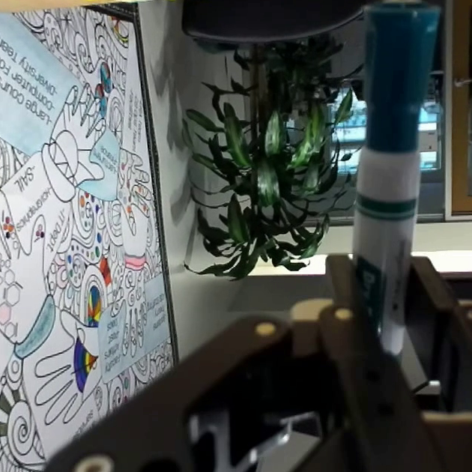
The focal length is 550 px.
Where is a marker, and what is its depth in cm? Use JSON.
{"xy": [400, 18], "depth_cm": 12.0}
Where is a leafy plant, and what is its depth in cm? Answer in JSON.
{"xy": [273, 149], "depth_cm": 231.3}
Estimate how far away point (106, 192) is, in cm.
180.4
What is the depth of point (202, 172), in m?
2.700
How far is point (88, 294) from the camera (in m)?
1.667
